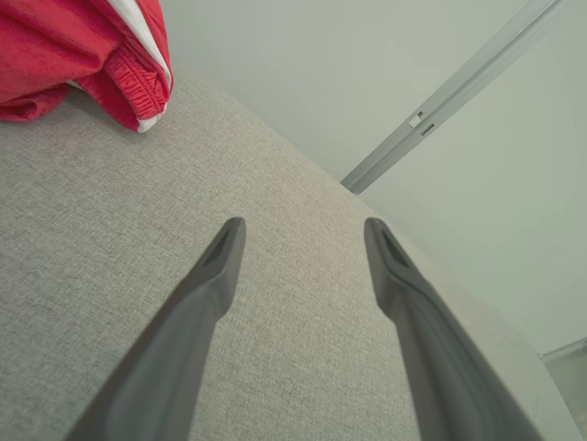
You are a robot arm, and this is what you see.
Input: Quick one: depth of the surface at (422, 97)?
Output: The camera is 64.3 centimeters from the surface at (422, 97).
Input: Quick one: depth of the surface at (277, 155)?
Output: The camera is 37.3 centimeters from the surface at (277, 155).
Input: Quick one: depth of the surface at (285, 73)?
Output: The camera is 65.2 centimeters from the surface at (285, 73).
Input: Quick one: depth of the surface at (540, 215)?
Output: The camera is 77.4 centimeters from the surface at (540, 215).
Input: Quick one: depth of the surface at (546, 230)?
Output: The camera is 79.6 centimeters from the surface at (546, 230).
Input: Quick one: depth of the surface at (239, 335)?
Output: The camera is 19.5 centimeters from the surface at (239, 335).
